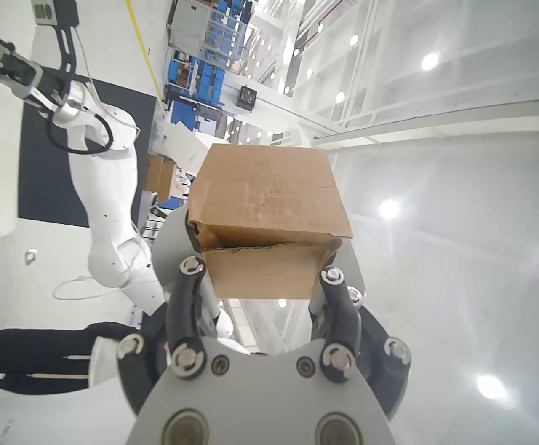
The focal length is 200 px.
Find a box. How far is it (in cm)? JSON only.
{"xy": [268, 215], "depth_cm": 9.8}
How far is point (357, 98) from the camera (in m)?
6.196
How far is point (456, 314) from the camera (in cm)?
347.3
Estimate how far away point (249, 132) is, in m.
8.423
